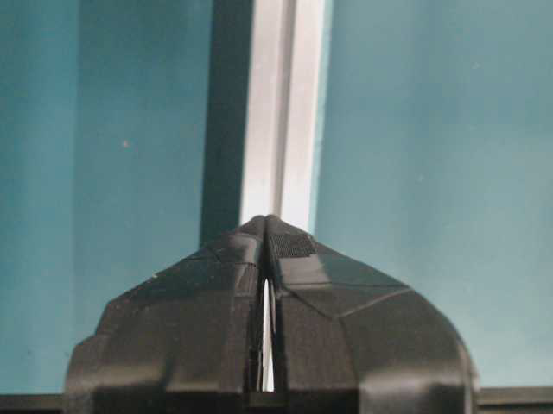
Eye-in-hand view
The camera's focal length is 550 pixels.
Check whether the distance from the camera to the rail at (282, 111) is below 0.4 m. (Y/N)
Y
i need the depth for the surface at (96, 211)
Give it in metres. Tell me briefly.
The surface at (96, 211) sits about 0.303 m away.
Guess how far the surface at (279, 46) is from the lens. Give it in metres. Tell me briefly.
I'd say 0.244 m.
